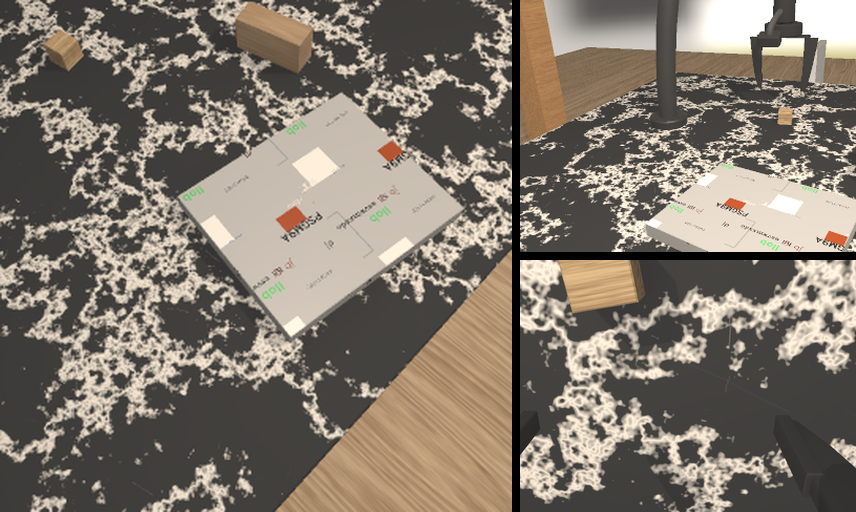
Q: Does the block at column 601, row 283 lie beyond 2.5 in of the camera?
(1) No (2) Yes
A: (2)
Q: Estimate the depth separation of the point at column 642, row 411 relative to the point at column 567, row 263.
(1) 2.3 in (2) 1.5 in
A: (1)
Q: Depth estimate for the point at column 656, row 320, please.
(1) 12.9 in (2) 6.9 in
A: (2)
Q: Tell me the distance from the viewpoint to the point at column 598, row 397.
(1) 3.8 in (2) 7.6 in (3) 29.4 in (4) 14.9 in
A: (2)
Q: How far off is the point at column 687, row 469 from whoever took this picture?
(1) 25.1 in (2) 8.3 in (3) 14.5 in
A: (2)
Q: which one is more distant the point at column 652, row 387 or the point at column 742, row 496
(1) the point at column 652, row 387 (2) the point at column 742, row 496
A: (2)
